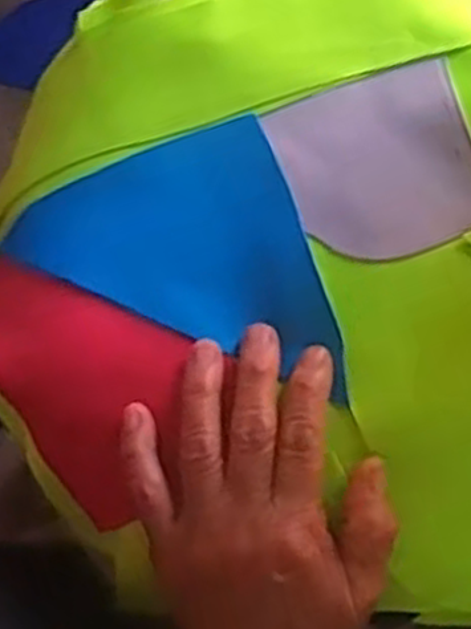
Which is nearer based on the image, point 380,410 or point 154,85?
point 380,410

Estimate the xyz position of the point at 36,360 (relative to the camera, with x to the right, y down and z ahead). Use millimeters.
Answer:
(-90, 21, 451)

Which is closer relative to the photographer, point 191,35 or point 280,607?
point 280,607

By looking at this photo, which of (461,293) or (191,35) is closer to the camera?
(461,293)

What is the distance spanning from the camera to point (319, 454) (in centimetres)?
40.8

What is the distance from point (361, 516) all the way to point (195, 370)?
0.307ft

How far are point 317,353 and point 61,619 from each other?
187 millimetres

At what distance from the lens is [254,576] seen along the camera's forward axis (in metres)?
0.404

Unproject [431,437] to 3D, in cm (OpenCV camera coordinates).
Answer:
(8.5, 5.3, 41.9)

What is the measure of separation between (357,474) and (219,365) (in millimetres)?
75

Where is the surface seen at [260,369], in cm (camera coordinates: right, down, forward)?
(1.1, 2.3, 41.8)

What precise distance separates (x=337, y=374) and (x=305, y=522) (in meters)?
0.065

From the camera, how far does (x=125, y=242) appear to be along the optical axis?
1.504 ft

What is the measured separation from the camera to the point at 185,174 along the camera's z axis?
1.510 ft

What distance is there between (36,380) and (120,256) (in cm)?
6.7

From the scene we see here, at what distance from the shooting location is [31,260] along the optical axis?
458 millimetres

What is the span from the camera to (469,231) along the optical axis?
0.430 metres

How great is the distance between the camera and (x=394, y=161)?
0.440m

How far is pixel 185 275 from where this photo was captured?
45.1cm

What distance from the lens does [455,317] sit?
425mm

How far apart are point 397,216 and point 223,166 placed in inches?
3.36
